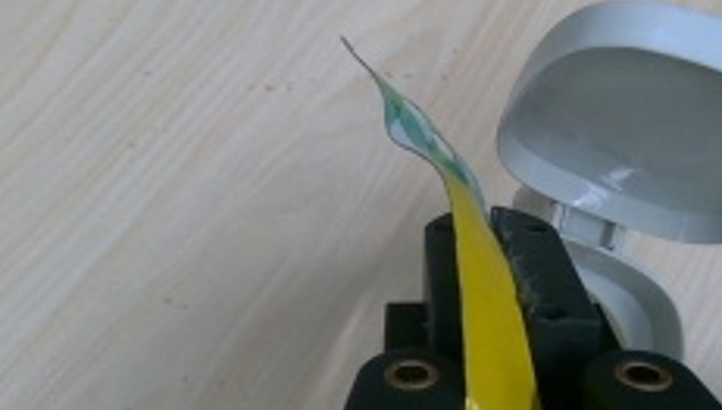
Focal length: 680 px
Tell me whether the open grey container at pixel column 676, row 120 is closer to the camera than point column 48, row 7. yes
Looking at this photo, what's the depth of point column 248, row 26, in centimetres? 31.6 centimetres
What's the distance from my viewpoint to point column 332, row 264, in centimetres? 28.6 centimetres
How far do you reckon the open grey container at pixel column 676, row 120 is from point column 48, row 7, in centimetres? 27.6 centimetres
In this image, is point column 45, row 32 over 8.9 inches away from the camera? yes
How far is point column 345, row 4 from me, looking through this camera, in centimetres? 32.1 centimetres
